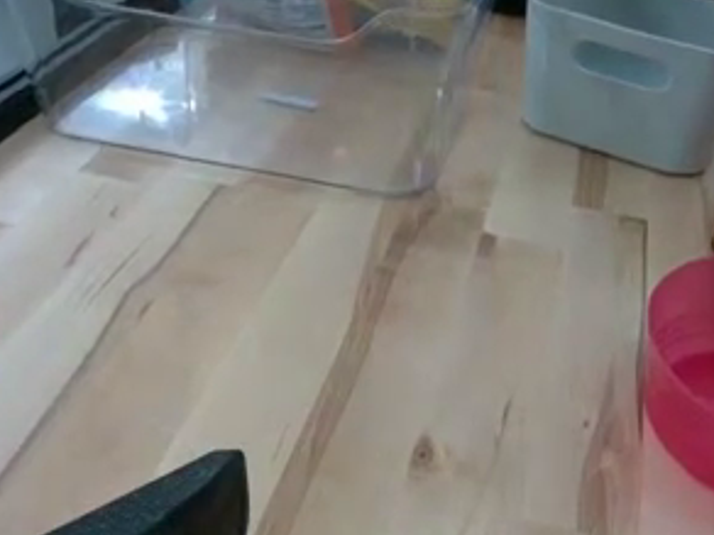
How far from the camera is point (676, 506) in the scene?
0.905 ft

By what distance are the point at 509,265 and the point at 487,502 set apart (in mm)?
147

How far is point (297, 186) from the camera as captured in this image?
0.445 m

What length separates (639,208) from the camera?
0.440 m

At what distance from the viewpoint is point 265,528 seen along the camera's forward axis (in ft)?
0.890

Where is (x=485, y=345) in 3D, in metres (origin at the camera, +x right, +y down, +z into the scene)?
(0.057, 0.035, 0.346)

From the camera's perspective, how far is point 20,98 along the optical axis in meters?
0.487

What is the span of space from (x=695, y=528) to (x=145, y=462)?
202mm

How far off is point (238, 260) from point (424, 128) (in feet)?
0.388

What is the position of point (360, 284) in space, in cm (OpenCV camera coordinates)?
(0.3, 0.9, 38.0)

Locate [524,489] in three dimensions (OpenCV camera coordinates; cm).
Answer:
(6.2, 8.2, 28.3)

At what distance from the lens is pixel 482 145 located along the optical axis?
1.611 feet

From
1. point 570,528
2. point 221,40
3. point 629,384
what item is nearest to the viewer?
point 570,528

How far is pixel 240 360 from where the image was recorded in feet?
1.107

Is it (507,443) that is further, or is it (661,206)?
(661,206)

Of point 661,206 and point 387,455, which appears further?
point 661,206

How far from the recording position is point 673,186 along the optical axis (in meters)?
0.459

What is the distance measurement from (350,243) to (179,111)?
0.121 m

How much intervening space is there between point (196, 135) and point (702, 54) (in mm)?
278

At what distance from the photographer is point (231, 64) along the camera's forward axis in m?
0.422

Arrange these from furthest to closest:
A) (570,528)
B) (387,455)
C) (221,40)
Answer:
(221,40)
(387,455)
(570,528)

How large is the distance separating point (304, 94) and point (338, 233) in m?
0.074

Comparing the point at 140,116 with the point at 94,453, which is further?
the point at 140,116
